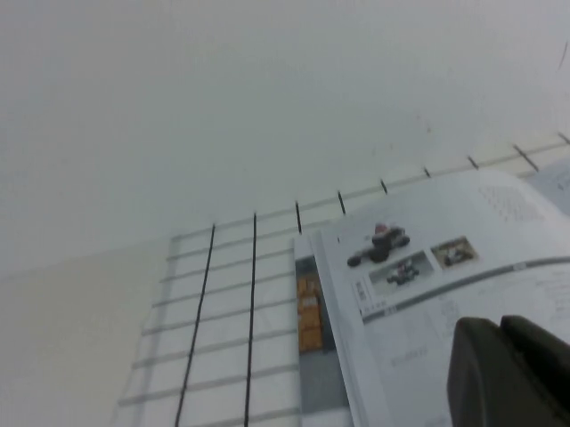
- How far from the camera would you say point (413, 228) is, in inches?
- Depth: 18.2 inches.
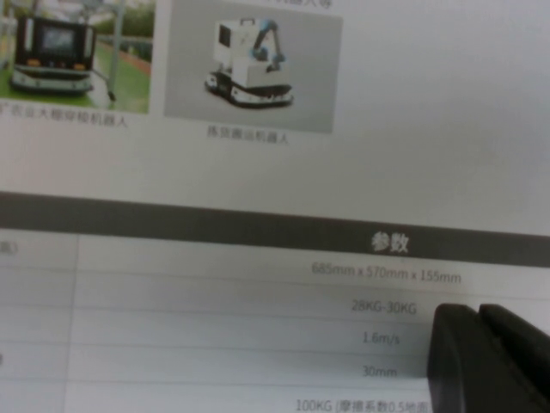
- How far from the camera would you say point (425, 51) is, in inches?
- Depth: 4.8 inches.
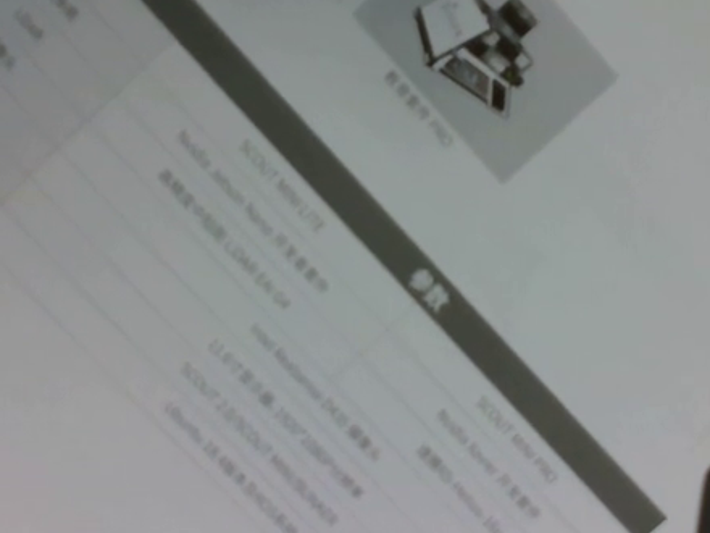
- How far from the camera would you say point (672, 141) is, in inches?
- Depth: 7.6 inches.
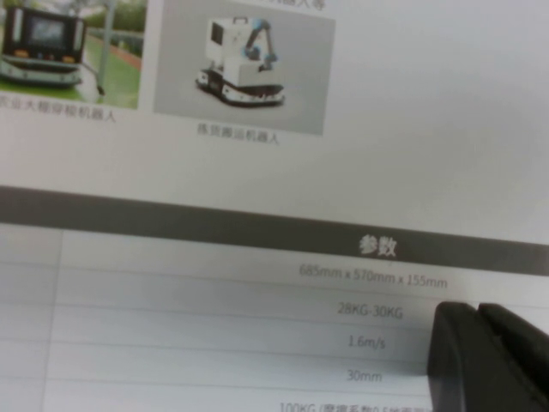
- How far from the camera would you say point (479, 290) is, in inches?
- Depth: 4.7 inches.
